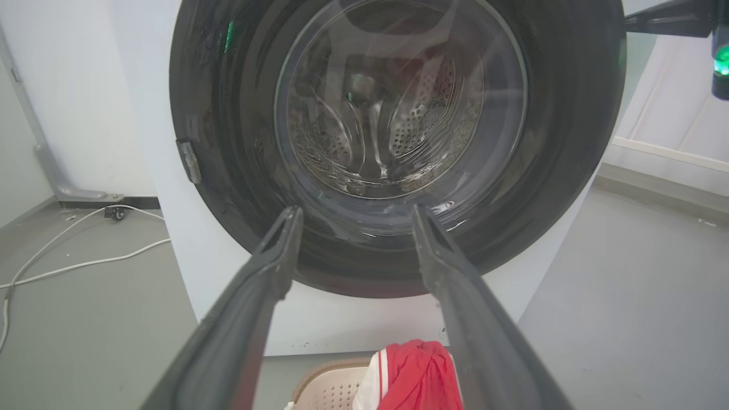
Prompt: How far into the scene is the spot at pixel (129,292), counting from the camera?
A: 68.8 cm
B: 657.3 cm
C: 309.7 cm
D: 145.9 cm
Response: A

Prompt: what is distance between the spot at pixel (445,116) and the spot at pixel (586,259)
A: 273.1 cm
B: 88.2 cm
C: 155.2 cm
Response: B

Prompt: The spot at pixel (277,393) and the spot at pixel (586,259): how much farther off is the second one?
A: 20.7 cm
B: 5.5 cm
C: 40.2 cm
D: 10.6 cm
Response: C

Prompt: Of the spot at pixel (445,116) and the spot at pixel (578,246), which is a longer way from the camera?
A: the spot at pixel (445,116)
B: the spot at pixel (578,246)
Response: B

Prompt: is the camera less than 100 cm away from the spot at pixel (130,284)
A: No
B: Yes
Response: B

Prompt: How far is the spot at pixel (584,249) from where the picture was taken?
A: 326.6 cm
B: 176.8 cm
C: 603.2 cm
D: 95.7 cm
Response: D

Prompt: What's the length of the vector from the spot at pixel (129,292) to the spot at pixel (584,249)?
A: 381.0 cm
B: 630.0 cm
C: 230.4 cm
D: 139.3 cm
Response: D

